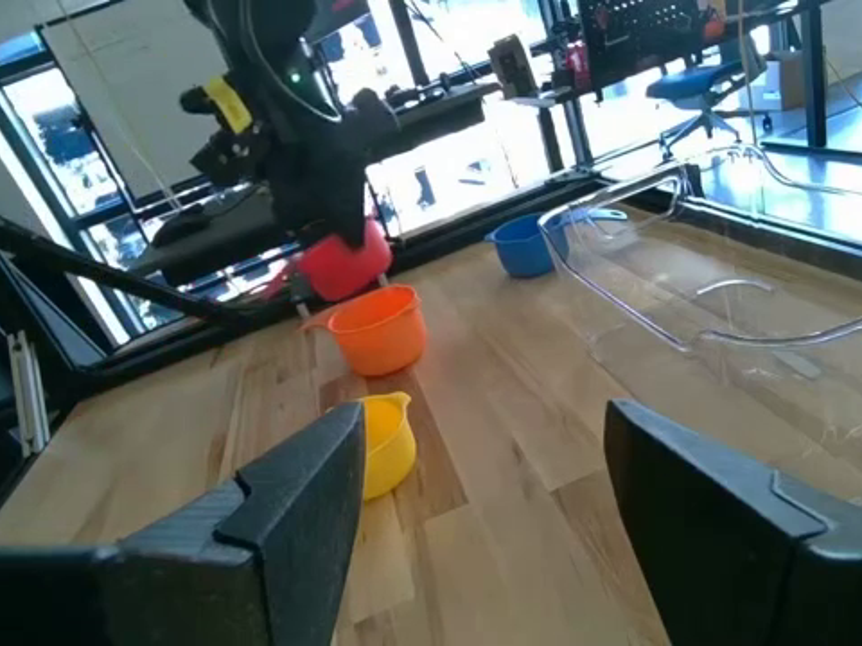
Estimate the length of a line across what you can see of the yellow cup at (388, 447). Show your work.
True size: about 6.6 cm
Opposite edges: (386, 395), (390, 490)
Apparent size = sqrt((390 - 386)^2 + (490 - 395)^2) = 95 px
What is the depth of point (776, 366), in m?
0.36
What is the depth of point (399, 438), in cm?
37.2
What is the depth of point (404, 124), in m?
1.14
